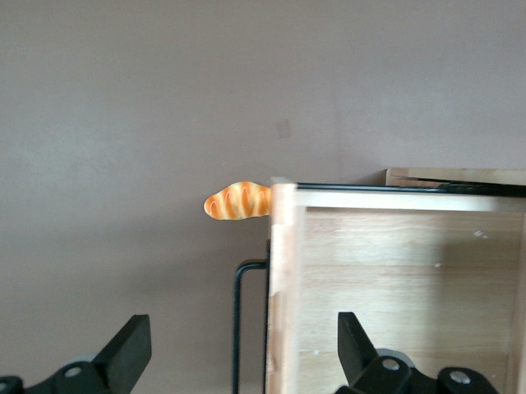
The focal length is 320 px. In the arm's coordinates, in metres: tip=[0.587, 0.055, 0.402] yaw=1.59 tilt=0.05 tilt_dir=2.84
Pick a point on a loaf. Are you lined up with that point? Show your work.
Loaf: pixel (237, 200)
Where the gripper would land: (253, 207)
Offset right in the picture ≈ -0.027 m
Offset up in the picture ≈ 0.013 m
Picture right, in the arm's axes = (cos(yaw), sin(yaw)) = (cos(1.59), sin(1.59)) = (-0.019, 1.000)
Picture up, in the arm's axes = (-sin(yaw), cos(yaw)) = (-1.000, -0.019)
Move = offset right × picture right + offset up × picture up = -0.027 × (-0.019, 1.000) + 0.013 × (-1.000, -0.019) = (-0.012, -0.027) m
New position = tip + move = (0.587, 0.055) + (-0.012, -0.027) = (0.575, 0.028) m
Length of the move = √((-0.012)² + (-0.027)²) = 0.030 m
Lined up (within 0.02 m)? 0.030 ≥ 0.02, so no
